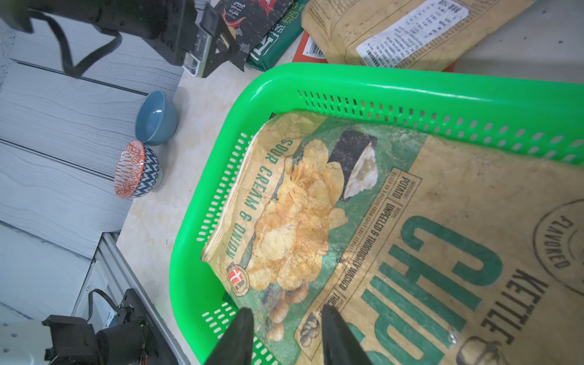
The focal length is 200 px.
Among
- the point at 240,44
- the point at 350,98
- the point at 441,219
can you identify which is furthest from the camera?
the point at 240,44

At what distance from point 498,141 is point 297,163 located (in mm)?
133

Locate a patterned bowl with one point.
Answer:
[135, 170]

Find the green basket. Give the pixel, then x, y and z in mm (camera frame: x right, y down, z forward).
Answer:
(410, 86), at (81, -66, 134)

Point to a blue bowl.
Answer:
[156,118]

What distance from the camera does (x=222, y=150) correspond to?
0.725ft

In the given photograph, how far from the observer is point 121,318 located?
379mm

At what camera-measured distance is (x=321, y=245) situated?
6.70 inches

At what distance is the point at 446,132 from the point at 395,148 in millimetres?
32

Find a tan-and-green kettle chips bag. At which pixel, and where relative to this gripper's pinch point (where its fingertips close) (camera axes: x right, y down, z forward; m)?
(410, 236), offset (0.084, -0.024, 0.045)

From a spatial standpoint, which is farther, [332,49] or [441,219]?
[332,49]

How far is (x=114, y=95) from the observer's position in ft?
1.48

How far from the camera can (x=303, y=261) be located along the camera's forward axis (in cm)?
17.8

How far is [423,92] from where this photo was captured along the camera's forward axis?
0.13 metres

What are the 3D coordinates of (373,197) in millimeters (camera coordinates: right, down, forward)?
(66, 2, 157)

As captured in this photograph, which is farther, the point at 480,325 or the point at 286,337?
the point at 286,337

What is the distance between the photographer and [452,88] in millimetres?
122

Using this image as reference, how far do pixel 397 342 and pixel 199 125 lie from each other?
432 millimetres

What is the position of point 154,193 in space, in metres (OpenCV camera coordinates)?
(-0.294, -0.001, 0.450)

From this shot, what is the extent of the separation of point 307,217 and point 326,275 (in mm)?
47

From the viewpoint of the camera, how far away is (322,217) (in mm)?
173
